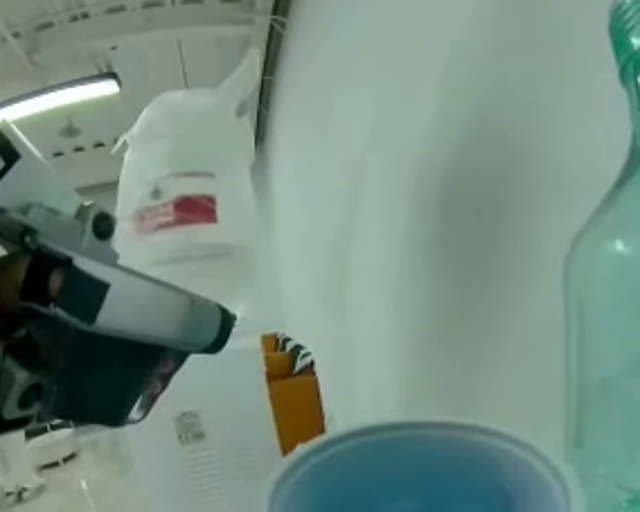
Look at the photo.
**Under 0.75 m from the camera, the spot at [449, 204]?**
yes

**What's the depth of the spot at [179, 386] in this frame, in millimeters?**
595 mm

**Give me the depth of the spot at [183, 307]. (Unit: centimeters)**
15.7 cm

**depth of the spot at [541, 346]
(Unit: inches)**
11.2 in

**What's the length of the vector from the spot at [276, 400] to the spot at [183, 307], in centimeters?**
156.8 cm

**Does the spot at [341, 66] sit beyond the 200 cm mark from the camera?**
no

